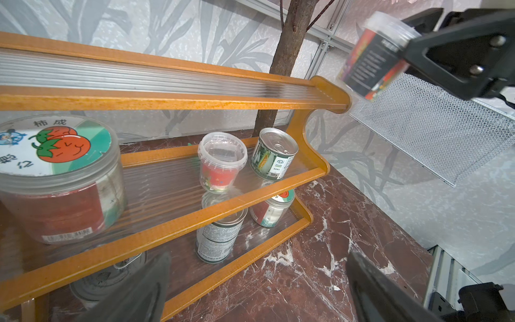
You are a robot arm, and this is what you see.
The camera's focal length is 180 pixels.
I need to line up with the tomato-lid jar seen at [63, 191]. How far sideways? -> 5.9 in left
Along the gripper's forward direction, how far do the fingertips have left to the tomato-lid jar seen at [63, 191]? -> 2.0 in
